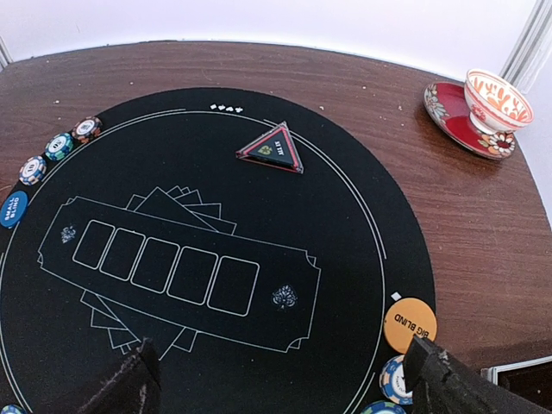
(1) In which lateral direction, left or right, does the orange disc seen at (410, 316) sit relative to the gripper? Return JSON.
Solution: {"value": "right"}
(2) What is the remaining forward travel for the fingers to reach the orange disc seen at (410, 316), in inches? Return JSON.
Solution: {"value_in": 3.8}
